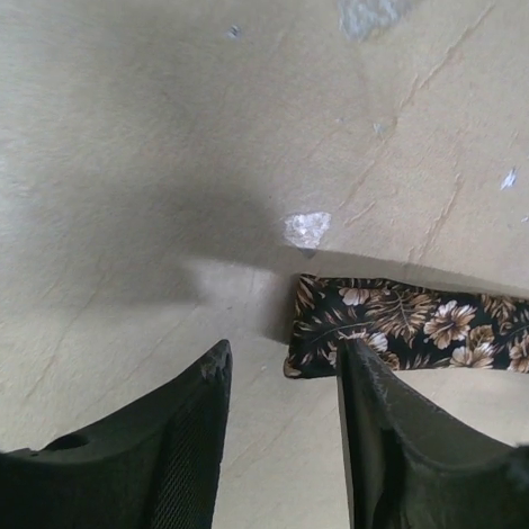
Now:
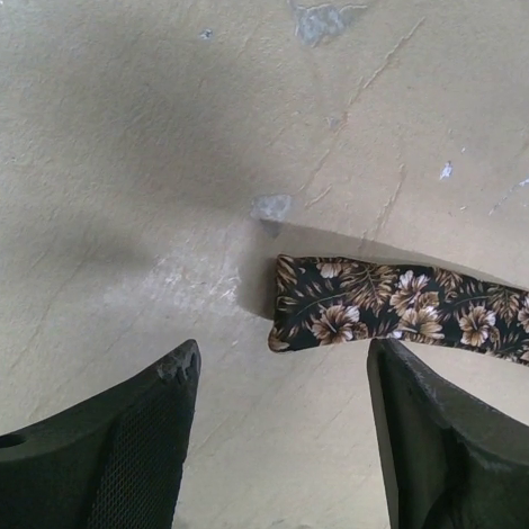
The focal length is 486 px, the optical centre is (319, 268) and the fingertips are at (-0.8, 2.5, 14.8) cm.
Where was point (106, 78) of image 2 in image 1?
[116, 88]
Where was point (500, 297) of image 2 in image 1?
out of view
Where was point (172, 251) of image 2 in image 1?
[195, 276]
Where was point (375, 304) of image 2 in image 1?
[406, 332]
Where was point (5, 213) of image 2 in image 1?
[9, 241]
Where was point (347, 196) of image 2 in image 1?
[393, 211]
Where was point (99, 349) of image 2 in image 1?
[118, 377]
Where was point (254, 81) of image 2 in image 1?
[289, 85]
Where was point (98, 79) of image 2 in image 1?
[107, 90]
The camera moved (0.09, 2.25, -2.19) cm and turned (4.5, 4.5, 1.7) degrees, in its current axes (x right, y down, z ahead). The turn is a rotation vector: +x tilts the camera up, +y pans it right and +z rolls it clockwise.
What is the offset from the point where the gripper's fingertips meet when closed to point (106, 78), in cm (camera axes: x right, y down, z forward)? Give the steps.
Match in image 1: (116, 88)
Lens distortion: small
Corrected for the turn = (116, 88) rotated by (-4.5, -4.5, -1.7) degrees = (71, 131)
Shift in y = 131 - 78 = 53 px
Pixels from centre = 131 - 268 = -137 px
Depth = (focal length * move down - pixels from centre * move ahead) / shift = (486 * 2.25 - (-137) * (-2.19)) / 53 = (1093.5 - 300.03) / 53 = 793.47 / 53 = 15.0 cm
Right of the camera = (x - centre x) * depth / focal length = (106 - 319) * 15.0 / 486 = -6.6 cm
Down from the camera = (y - centre y) * depth / focal length = (78 - 268) * 15.0 / 486 = -5.9 cm
From the fingertips = (right, down, depth) - fingertips = (-6.6, -5.9, 15.0) - (-0.8, 2.5, 14.8) = (-5.8, -8.4, 0.2) cm
Between the fingers? no
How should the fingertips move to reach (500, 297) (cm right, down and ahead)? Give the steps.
Match in image 1: out of view, so can't triangulate
Depth by eye ≈ 25.6 cm
Right of the camera = (x - centre x) * depth / focal length = (500 - 319) * 25.6 / 486 = 9.5 cm
Down from the camera = (y - centre y) * depth / focal length = (297 - 268) * 25.6 / 486 = 1.5 cm
From the fingertips = (right, down, depth) - fingertips = (9.5, 1.5, 25.6) - (-0.8, 2.5, 14.8) = (10.3, -1.0, 10.8) cm
Between the fingers? no
